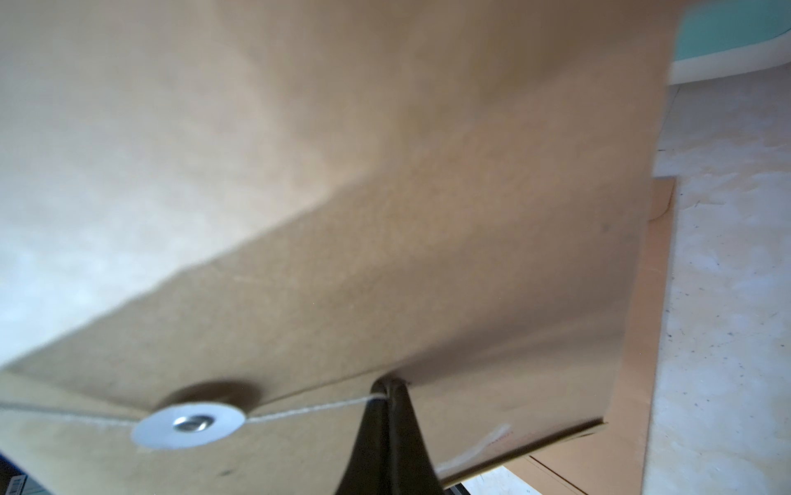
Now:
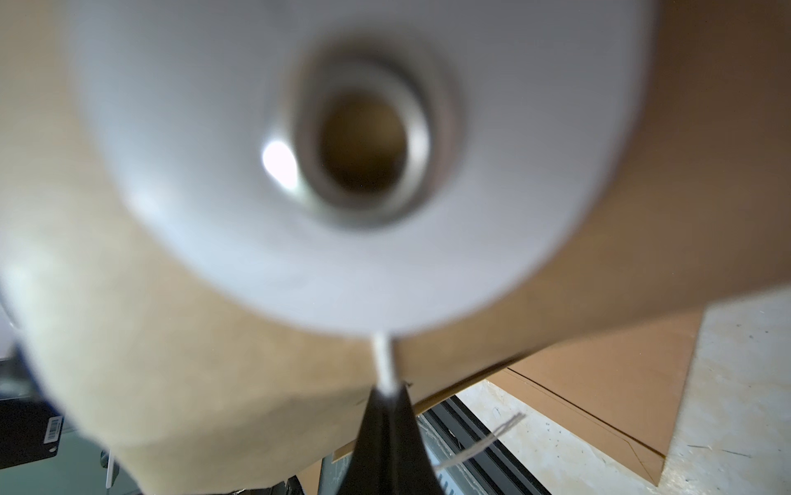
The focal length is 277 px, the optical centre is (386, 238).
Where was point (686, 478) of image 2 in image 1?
out of view
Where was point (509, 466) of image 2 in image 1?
out of view
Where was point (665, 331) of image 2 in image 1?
[625, 397]
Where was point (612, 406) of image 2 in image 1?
[585, 472]
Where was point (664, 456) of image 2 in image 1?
out of view
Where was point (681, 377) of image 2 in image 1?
[642, 442]
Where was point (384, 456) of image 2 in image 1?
on the gripper
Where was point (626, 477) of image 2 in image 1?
out of view
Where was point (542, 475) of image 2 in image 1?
out of view
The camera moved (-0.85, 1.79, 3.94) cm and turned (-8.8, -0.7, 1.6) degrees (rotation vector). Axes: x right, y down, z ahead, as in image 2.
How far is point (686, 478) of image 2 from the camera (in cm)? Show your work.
In image 1: out of view, so can't triangulate
Estimated depth ≈ 23.4 cm
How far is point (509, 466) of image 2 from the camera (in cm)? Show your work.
In image 1: out of view, so can't triangulate
Estimated depth ≈ 33.8 cm
